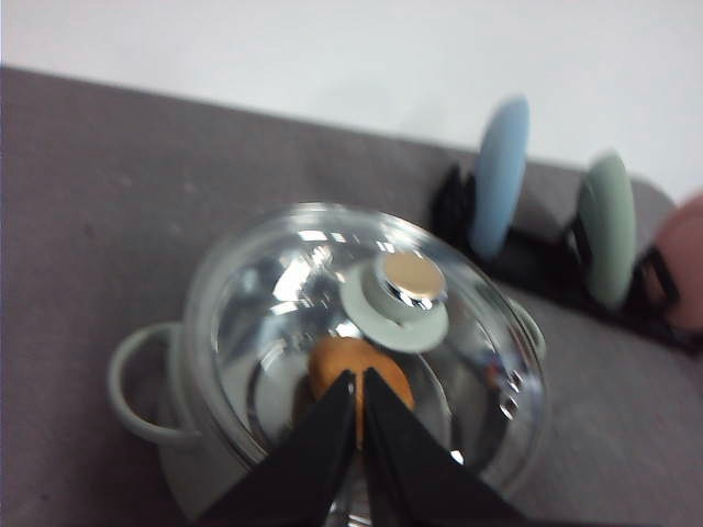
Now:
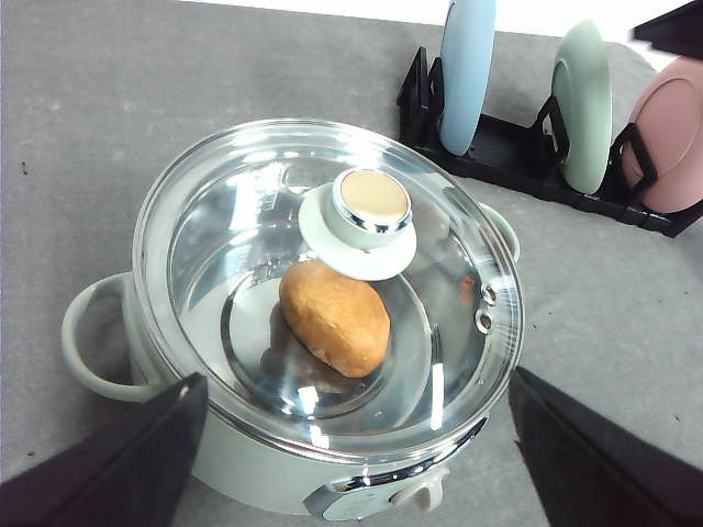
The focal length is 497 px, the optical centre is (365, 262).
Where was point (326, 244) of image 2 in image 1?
[363, 314]
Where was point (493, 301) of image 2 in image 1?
[518, 389]
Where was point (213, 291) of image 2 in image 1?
[246, 355]
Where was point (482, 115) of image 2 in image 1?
[511, 228]
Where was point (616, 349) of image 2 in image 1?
[641, 468]
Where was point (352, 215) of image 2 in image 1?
[391, 288]
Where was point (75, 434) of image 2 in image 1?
[93, 484]
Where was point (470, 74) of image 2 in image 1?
[500, 185]
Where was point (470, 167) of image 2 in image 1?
[497, 270]
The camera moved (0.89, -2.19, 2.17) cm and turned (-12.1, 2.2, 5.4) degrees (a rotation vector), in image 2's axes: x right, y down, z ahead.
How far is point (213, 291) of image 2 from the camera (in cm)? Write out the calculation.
Match in image 1: (246, 355)
Lens distortion: small
With the camera's turn undone = (246, 355) rotated by (12.1, -2.2, -5.4) degrees = (232, 261)
Shift in y = 261 - 291 = -30 px
Pixels from centre = 261 - 262 = -1 px
Depth = (focal length × move down - pixels from centre × move ahead) / shift = (497 × (-2.19) - (-1) × 2.17) / (-30) = (-1088.43 - (-2.17)) / (-30) = -1086.26 / (-30) = 36.2 cm
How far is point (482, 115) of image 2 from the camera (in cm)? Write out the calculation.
Match in image 1: (511, 228)
Lens distortion: small
With the camera's turn undone = (511, 228) rotated by (12.1, -2.2, -5.4) degrees = (487, 107)
Shift in y = 107 - 115 = -8 px, too small to triangulate
Depth by eye ≈ 68.2 cm
